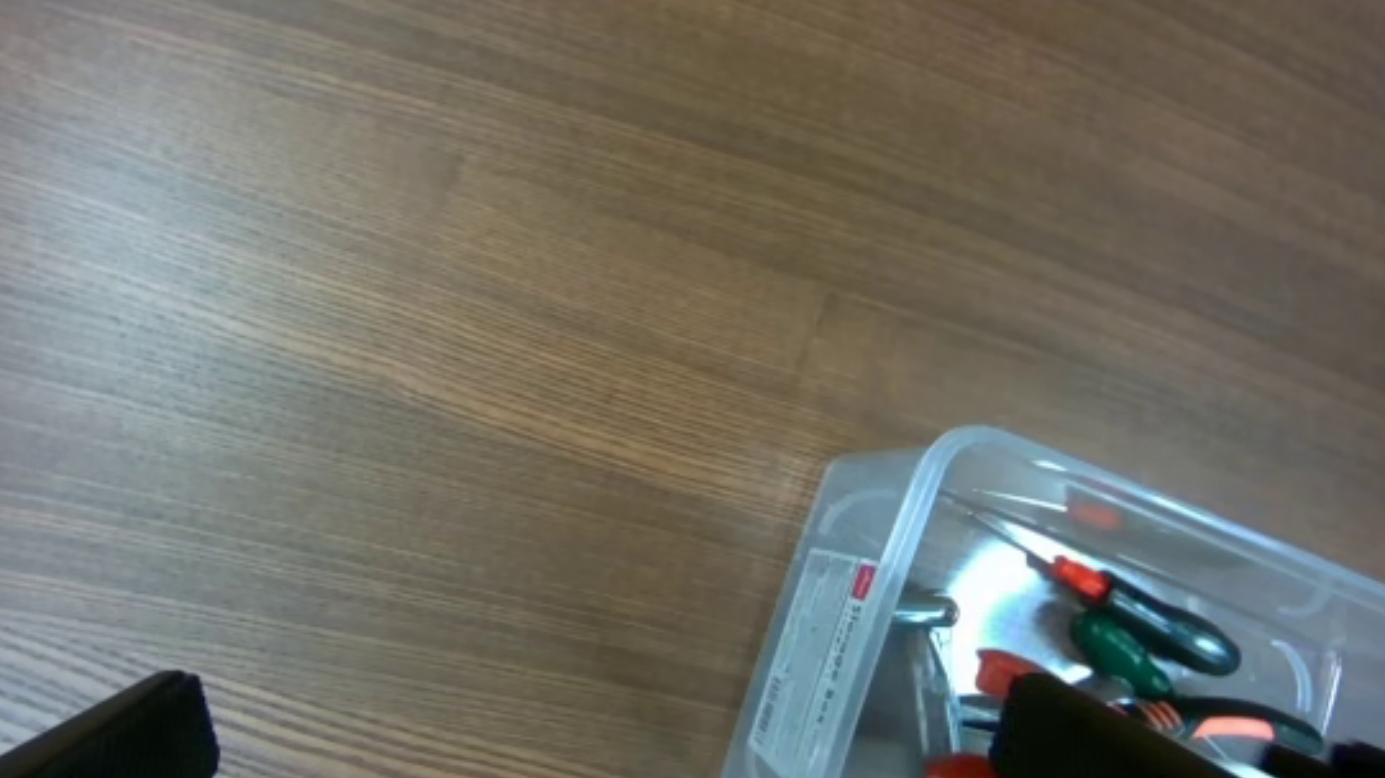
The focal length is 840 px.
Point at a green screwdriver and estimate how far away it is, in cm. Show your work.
Location: (1117, 658)
Edge pixels: (1077, 616), (1159, 698)
Apparent size = √((1159 - 1077)² + (698 - 616)²) = 116 px
Real size ≈ 5.0 cm
Distance = focal length × real size / apparent size = 840 × 5.0 / 116 = 36.2 cm
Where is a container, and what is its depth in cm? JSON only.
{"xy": [892, 694], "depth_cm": 35.9}
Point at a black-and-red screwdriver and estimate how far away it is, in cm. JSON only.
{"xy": [1168, 630], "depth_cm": 35.9}
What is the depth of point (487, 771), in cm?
32.9
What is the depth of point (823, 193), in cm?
35.9
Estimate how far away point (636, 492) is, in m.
0.34
